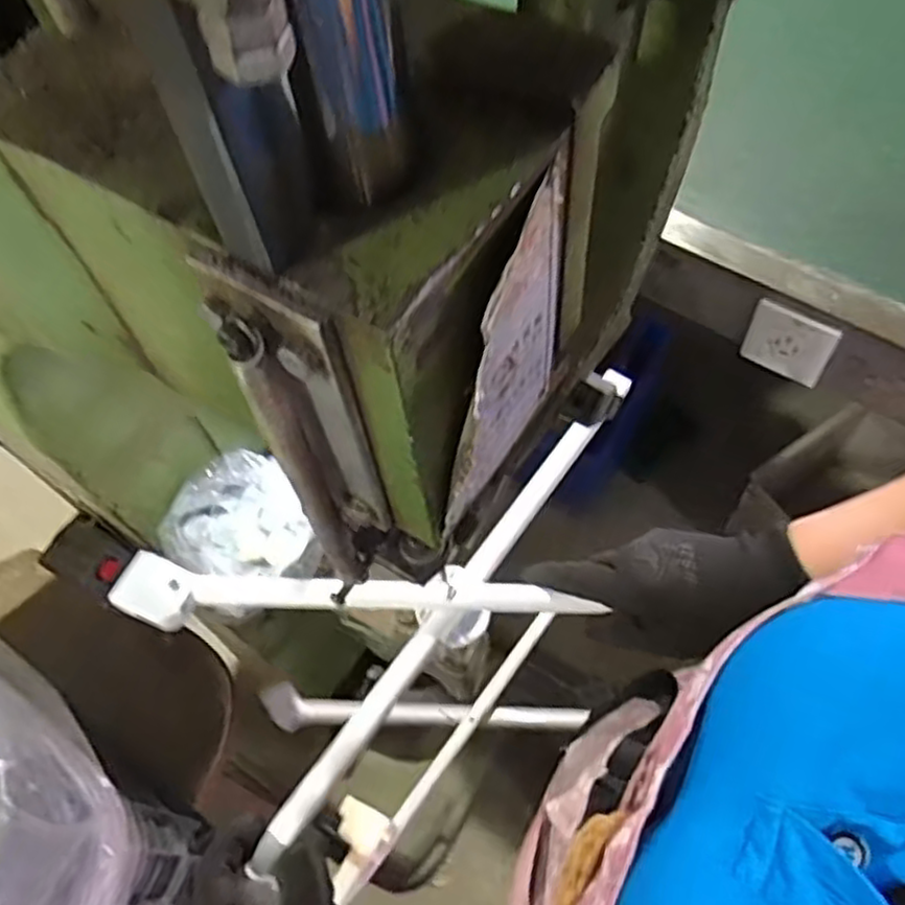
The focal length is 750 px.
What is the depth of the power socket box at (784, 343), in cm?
81.0
